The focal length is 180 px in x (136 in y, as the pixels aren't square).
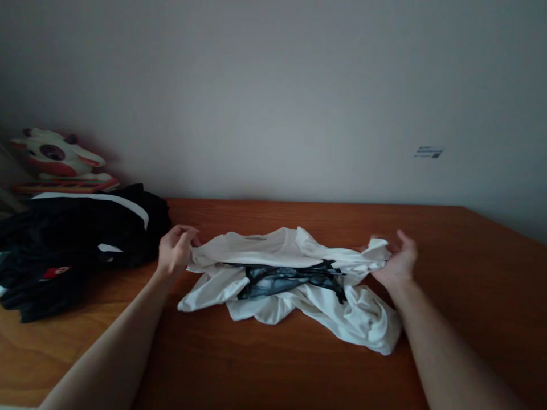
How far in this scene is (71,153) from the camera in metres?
0.517

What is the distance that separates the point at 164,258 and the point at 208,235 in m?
0.176

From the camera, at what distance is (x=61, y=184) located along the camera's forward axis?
578 millimetres

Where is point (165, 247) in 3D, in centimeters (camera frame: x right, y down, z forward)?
(-20.6, 10.7, 31.8)

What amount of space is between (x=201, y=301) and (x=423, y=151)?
34.36 inches

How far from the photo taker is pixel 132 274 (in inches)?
13.80

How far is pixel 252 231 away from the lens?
1.712ft

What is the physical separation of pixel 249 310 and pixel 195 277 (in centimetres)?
13.6

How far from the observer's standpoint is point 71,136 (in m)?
0.505

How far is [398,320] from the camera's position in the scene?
0.301m

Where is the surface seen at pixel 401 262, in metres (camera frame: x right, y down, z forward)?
(0.224, 0.135, 0.338)

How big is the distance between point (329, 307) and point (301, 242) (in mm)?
188

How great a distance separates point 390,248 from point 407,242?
0.109 ft

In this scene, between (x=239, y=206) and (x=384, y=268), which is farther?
(x=239, y=206)

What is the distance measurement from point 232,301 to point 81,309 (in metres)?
0.257

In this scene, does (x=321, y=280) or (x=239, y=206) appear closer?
(x=321, y=280)

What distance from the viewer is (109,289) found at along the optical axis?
0.311 m

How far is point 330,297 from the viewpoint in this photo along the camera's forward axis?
316mm

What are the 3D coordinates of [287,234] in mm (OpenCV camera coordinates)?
(37, 111, 506)

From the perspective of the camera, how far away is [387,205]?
2.420ft
